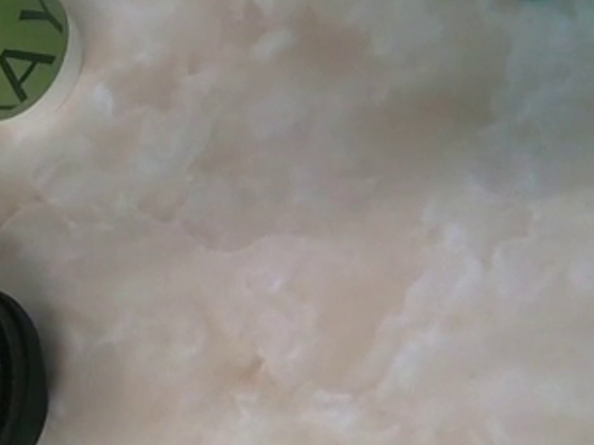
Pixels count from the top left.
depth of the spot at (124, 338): 29.5 centimetres.
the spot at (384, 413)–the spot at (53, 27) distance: 20.7 centimetres.
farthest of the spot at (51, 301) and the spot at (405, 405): The spot at (51, 301).
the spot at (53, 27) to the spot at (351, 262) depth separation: 4.9 centimetres.
